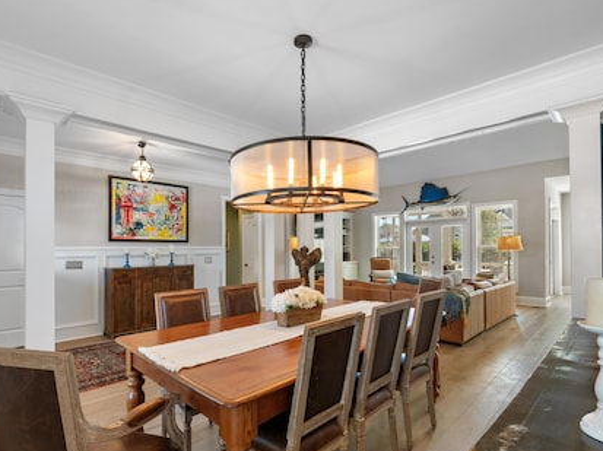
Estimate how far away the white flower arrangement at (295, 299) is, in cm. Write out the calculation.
Edge pixels: (270, 305), (325, 298)
Physical size ≈ 36.8 cm
Apparent size = √((325 - 270)² + (305 - 298)²) = 55 px
Focal length ≈ 350 px
Distance = focal length × physical size / apparent size = 350 × 36.8 / 55 = 234.2 cm
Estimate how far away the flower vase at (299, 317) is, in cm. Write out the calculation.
Edge pixels: (275, 319), (322, 312)
Physical size ≈ 31.1 cm
Apparent size = √((322 - 275)² + (319 - 312)²) = 48 px
Distance = focal length × physical size / apparent size = 350 × 31.1 / 48 = 226.8 cm
